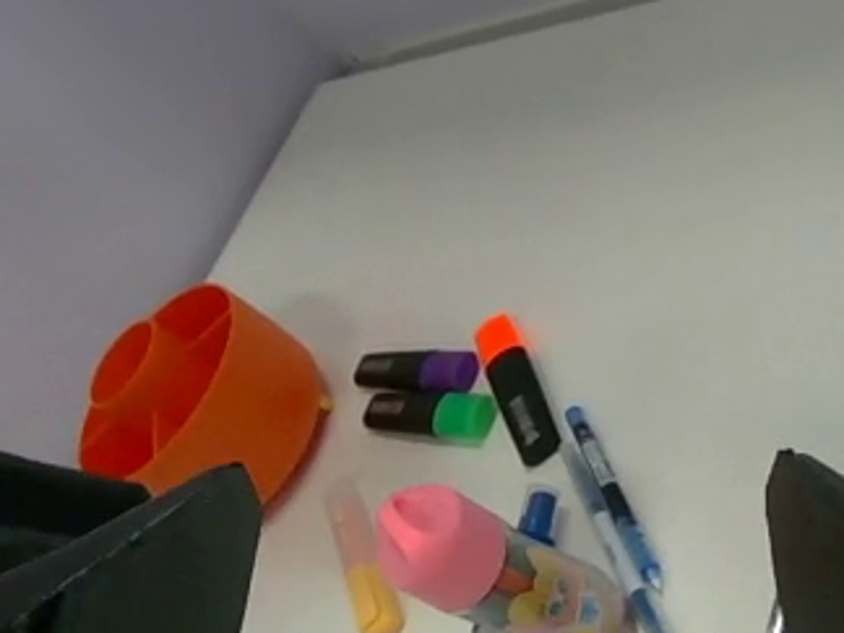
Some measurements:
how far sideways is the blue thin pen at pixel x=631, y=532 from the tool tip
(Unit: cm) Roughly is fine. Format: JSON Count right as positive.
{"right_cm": 4}
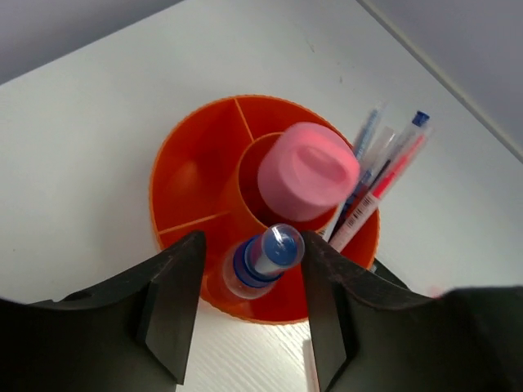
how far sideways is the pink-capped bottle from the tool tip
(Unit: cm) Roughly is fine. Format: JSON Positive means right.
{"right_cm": 3}
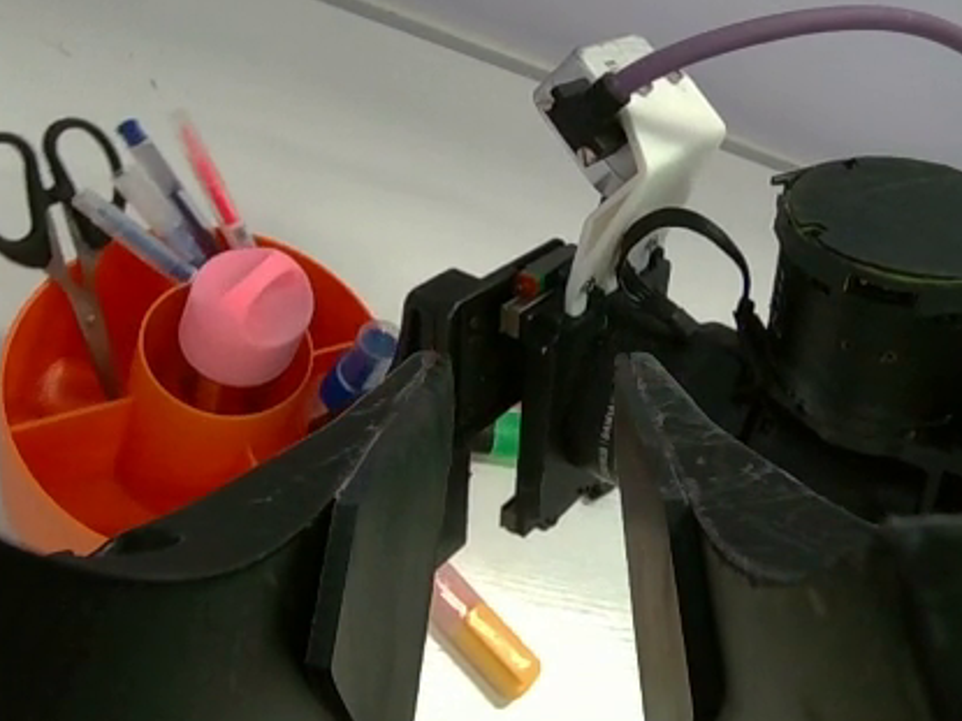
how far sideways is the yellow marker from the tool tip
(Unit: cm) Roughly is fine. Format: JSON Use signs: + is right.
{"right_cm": -4}
